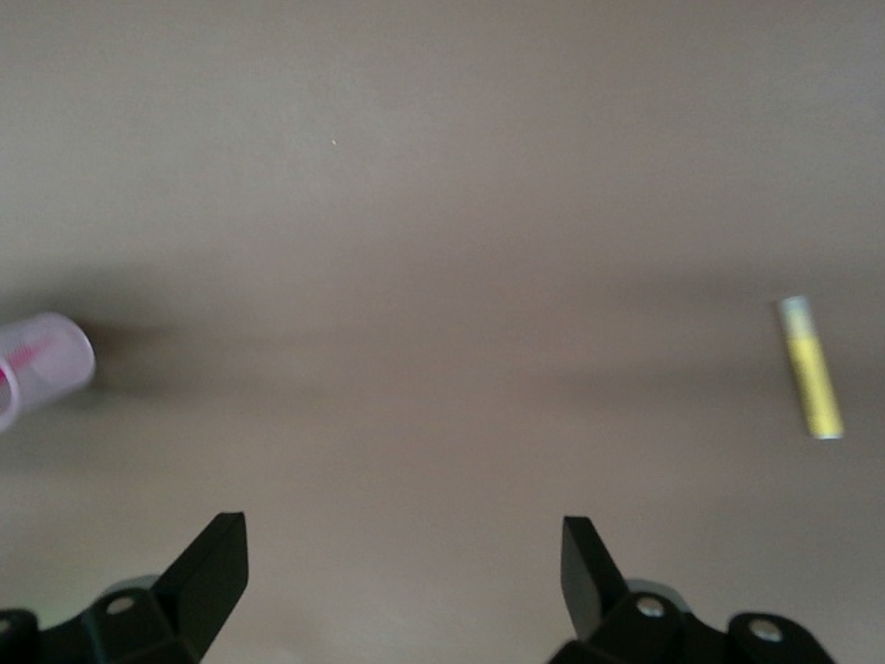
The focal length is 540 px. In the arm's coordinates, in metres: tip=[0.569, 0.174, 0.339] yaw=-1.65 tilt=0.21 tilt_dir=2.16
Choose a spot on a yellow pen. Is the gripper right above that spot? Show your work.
Yellow pen: at (809, 368)
Where the gripper would land: (492, 309)
Error right in the picture: about 0.270 m
Error up in the picture: about -0.044 m
Picture right, in the arm's axes = (cos(yaw), sin(yaw)) = (cos(-1.65), sin(-1.65)) = (-0.079, -0.997)
Picture up, in the arm's axes = (-sin(yaw), cos(yaw)) = (0.997, -0.079)
Move = error right * picture right + error up * picture up = 0.270 * (-0.079, -0.997) + (-0.044) * (0.997, -0.079) = (-0.065, -0.266) m
Goal = tip + move = (0.569, 0.174) + (-0.065, -0.266) = (0.504, -0.092) m
Distance to move = sqrt((-0.065)^2 + (-0.266)^2) = 0.274 m
Lined up (within 0.02 m)? 0.274 >= 0.02, so no
